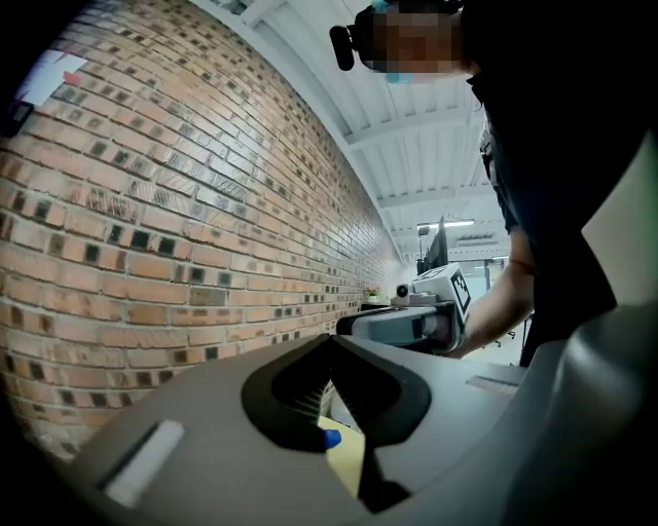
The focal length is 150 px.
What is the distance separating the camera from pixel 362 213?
181.9 centimetres

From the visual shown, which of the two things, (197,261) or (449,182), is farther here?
(449,182)

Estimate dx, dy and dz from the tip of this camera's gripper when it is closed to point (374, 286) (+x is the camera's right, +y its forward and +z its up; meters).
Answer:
(0.642, 2.036, -0.311)

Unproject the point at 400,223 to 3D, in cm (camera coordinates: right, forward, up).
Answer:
(189.6, 386.0, 99.2)

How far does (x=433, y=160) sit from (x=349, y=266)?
2.27m

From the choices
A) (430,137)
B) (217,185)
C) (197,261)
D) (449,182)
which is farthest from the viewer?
(449,182)

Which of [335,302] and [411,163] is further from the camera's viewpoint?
[411,163]

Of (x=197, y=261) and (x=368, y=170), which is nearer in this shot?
(x=197, y=261)

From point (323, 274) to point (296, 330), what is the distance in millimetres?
385

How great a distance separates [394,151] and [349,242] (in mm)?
1700

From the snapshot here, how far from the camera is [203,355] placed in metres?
0.35

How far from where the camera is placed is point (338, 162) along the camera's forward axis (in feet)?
4.32

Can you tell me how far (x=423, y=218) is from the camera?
3535 mm

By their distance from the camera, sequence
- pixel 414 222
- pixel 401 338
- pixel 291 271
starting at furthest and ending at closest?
pixel 414 222, pixel 291 271, pixel 401 338

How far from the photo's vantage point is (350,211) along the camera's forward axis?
4.773ft

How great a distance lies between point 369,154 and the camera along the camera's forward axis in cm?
198.7

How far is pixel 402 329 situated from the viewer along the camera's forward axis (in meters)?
0.14

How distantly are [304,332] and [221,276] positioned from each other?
0.52 m

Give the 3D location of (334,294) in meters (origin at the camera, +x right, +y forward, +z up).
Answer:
(0.040, 1.102, -0.244)

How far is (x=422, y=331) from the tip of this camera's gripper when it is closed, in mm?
100

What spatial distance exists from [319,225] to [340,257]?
35.6 centimetres

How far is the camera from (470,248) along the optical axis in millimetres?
3487

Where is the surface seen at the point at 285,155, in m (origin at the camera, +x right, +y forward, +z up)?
(-0.230, 0.709, 0.553)

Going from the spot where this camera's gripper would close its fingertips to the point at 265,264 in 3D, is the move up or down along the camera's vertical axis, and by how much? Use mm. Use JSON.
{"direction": "up", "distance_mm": 37}

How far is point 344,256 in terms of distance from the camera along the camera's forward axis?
1297 mm

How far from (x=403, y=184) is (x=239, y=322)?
10.407 feet

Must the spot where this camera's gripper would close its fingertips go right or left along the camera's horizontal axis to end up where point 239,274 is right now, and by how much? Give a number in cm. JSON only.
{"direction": "left", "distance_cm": 32.3}
